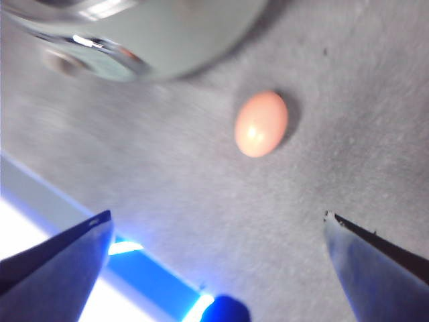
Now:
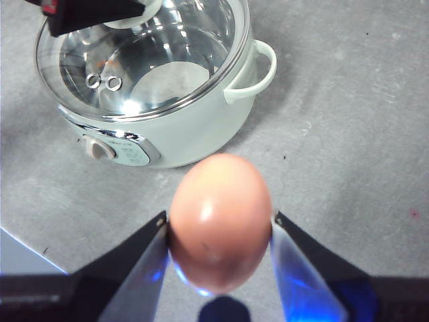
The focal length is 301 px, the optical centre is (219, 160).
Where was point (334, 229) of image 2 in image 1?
[388, 153]
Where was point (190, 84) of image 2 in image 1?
out of view
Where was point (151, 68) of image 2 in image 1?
out of view
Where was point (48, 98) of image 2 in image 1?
out of view
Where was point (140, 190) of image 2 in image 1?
[139, 108]
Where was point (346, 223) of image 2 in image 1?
[407, 144]
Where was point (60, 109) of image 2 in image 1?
[5, 9]
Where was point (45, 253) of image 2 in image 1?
[50, 181]
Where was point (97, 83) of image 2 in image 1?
out of view
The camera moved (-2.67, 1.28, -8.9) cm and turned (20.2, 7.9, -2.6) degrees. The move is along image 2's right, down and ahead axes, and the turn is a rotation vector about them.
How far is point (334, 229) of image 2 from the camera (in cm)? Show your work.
Same point in image 1: (388, 153)
Lens distortion: small
Corrected for the turn = (388, 153) rotated by (-20.2, -7.9, 2.6) degrees = (342, 267)
Shift in y = 267 - 229 = 38 px
Pixels from centre = 267 - 160 = 107 px
Depth = (focal length · move down - pixels from centre · move ahead) / shift = (301 · 1.28 - 107 · (-8.9)) / 38 = (385.28 - (-952.3)) / 38 = 1337.58 / 38 = 35.2 cm
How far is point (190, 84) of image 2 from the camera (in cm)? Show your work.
Same point in image 1: out of view, so can't triangulate
Depth ≈ 41.6 cm
